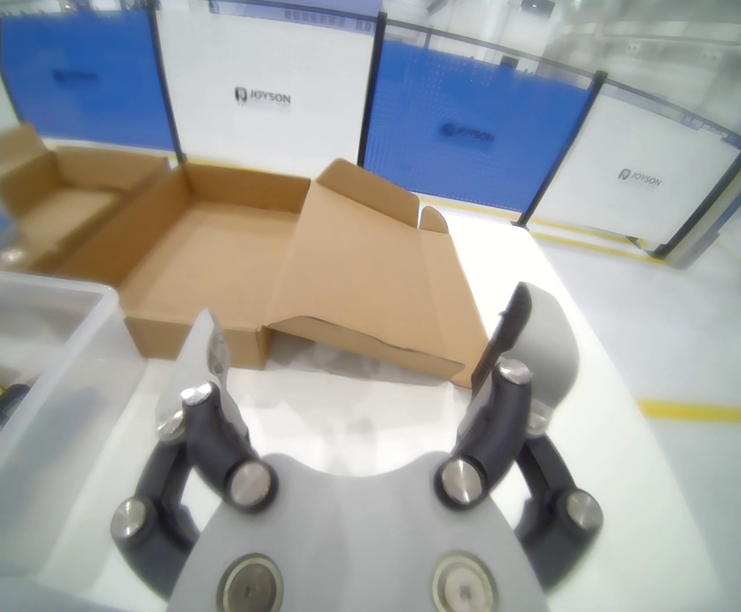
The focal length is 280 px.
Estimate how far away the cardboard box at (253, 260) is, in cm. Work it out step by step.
True size ≈ 49.1 cm
Edge pixels: (83, 246), (464, 278)
Size in pixels = √((464 − 83)² + (278 − 246)²) = 382 px
Distance = focal length × true size ÷ size in pixels = 280 × 49.1 ÷ 382 = 36.0 cm
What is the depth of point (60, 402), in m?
0.17
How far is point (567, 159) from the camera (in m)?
2.14
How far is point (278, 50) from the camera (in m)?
1.76
